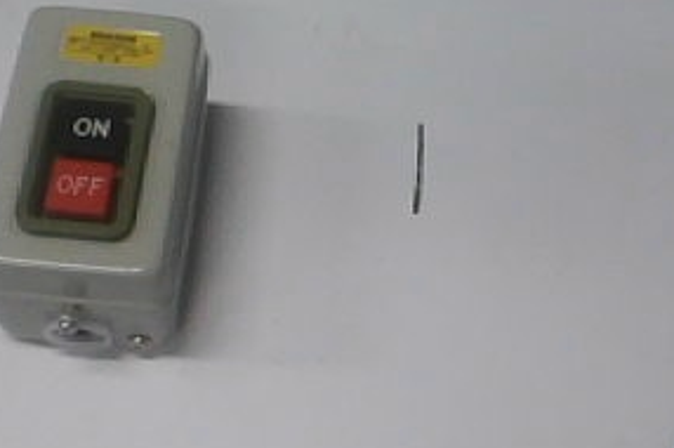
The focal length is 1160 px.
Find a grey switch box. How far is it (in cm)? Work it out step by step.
Position in the image: (90, 194)
Endpoints: (67, 351), (110, 11)
Size in the image = sqrt((110 - 67)^2 + (351 - 11)^2) = 343 px
Physical size ≈ 10.6 cm
Distance = focal length * physical size / size in the image = 1160 * 10.6 / 343 = 35.8 cm
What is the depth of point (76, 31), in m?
0.36
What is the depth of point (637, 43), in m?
0.44
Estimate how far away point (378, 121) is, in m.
0.41
